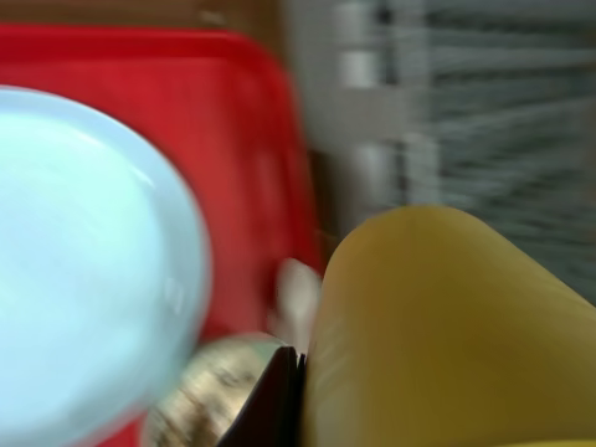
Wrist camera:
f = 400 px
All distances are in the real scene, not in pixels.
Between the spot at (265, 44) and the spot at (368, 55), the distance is 7.7 cm.
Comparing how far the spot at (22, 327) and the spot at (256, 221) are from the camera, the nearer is the spot at (22, 327).
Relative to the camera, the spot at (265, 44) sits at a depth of 28.7 cm.
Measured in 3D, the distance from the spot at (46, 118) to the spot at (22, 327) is 10.8 cm.
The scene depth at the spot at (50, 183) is 21.1 cm.
